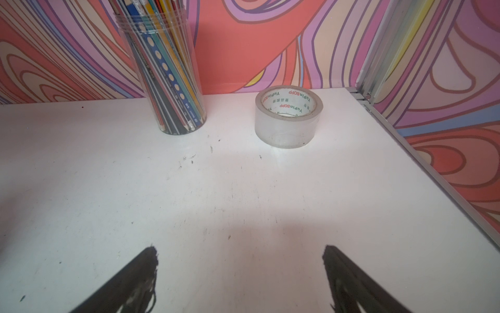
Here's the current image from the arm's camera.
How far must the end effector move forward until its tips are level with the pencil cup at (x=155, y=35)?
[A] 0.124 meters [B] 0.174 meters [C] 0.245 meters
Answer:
B
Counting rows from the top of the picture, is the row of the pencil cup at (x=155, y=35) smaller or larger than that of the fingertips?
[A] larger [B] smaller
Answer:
B
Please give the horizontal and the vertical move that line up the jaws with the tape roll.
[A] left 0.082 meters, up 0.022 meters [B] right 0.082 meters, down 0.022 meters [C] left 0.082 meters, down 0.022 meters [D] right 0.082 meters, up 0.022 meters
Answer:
D
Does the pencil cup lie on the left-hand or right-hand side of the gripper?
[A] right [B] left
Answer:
B
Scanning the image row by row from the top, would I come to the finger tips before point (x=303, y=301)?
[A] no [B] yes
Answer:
B
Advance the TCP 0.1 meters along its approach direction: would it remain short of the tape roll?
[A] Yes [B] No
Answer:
A
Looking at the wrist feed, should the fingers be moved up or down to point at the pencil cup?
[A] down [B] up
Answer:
B
